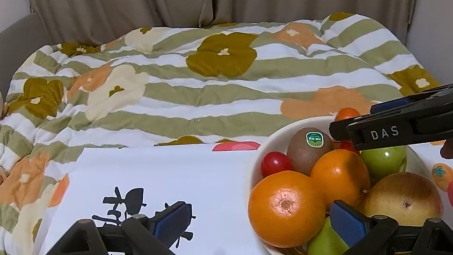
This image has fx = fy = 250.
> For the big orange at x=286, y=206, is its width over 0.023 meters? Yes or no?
Yes.
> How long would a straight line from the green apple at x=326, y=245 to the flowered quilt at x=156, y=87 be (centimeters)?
70.5 centimeters.
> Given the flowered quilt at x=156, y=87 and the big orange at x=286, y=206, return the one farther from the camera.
The flowered quilt.
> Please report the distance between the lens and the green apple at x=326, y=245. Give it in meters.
0.169 meters.
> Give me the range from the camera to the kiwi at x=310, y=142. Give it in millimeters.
247 millimeters.
